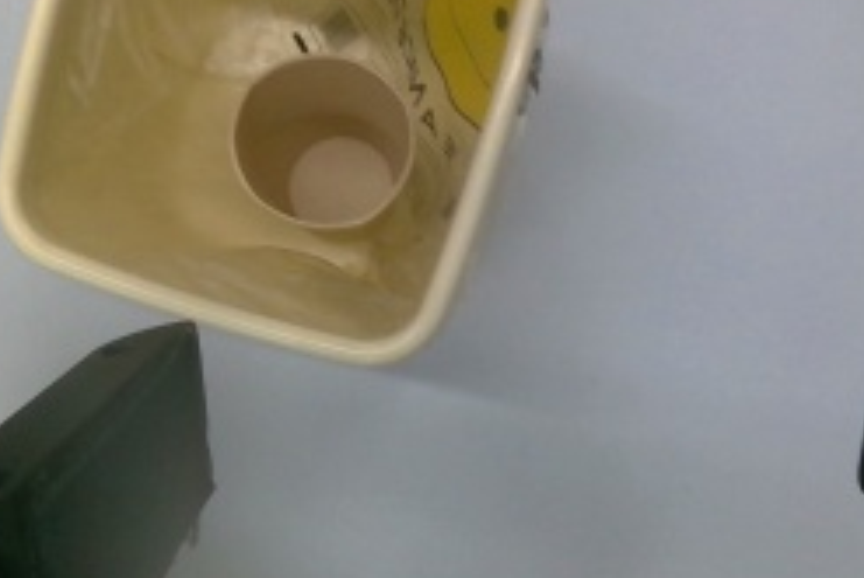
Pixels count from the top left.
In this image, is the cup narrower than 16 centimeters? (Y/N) Y
